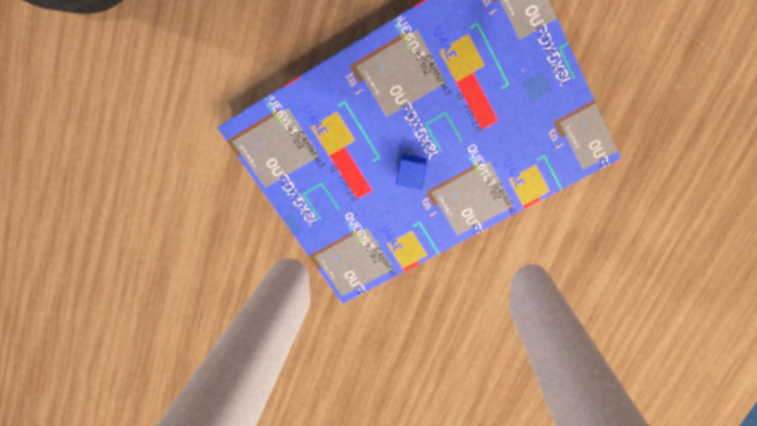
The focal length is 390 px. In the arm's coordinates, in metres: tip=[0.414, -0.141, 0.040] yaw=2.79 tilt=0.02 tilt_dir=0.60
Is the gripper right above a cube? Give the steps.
Cube: at (412, 172)
Where the gripper would land: (415, 178)
Gap right in the image: about -0.003 m
Gap up in the image: about 0.004 m
Image right, in the arm's axes = (cos(yaw), sin(yaw)) = (cos(2.79), sin(2.79)) = (-0.939, 0.344)
Image up, in the arm's axes = (-sin(yaw), cos(yaw)) = (-0.344, -0.939)
Move = gap right * image right + gap up * image up = -0.003 * (-0.939, 0.344) + 0.004 * (-0.344, -0.939) = (0.001, -0.005) m
Target = tip + move = (0.414, -0.141) + (0.001, -0.005) = (0.415, -0.146) m
Length of the move = sqrt(0.001^2 + (-0.005)^2) = 0.005 m
Lined up (within 0.02 m)? 0.005 < 0.02, so yes
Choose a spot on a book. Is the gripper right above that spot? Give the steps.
Book: at (438, 103)
Where the gripper would land: (415, 178)
Gap right in the image: about 0.013 m
Gap up in the image: about 0.045 m
Image right, in the arm's axes = (cos(yaw), sin(yaw)) = (cos(2.79), sin(2.79)) = (-0.939, 0.344)
Image up, in the arm's axes = (-sin(yaw), cos(yaw)) = (-0.344, -0.939)
Move = gap right * image right + gap up * image up = 0.013 * (-0.939, 0.344) + 0.045 * (-0.344, -0.939) = (-0.028, -0.038) m
Target = tip + move = (0.414, -0.141) + (-0.028, -0.038) = (0.386, -0.179) m
Length of the move = sqrt((-0.028)^2 + (-0.038)^2) = 0.047 m
Lined up (within 0.02 m)? 0.047 >= 0.02, so no
